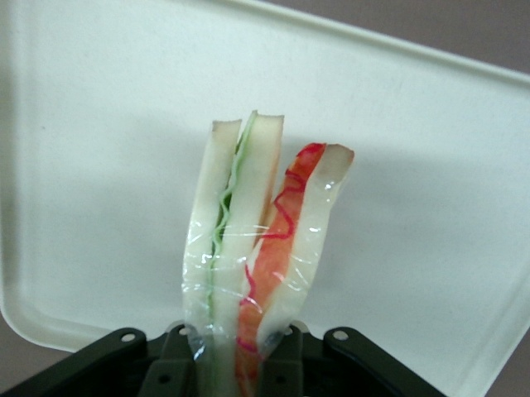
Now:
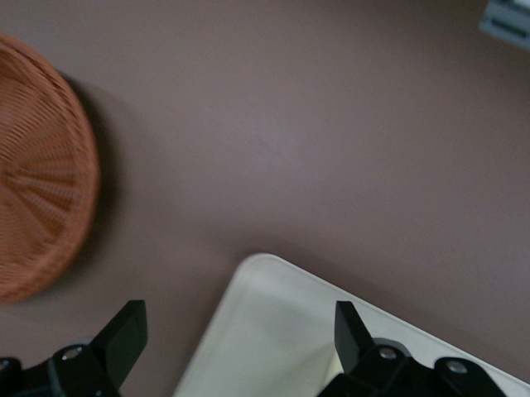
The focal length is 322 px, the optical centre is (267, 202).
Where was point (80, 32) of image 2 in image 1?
out of view
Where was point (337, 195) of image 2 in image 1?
out of view
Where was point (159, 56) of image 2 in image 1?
out of view
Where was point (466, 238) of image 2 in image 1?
out of view
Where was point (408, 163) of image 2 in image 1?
out of view
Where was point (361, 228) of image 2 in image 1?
out of view
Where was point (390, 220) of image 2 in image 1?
out of view
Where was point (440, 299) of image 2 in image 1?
out of view
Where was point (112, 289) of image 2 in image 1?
out of view
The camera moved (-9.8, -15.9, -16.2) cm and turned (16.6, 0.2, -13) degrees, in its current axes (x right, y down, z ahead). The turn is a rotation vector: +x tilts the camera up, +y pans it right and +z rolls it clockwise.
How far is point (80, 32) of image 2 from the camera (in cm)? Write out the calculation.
Match in image 1: out of view, so can't triangulate
Depth ≈ 37.4 cm
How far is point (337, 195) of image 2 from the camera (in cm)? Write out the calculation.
Match in image 1: out of view, so can't triangulate
Depth ≈ 36.0 cm
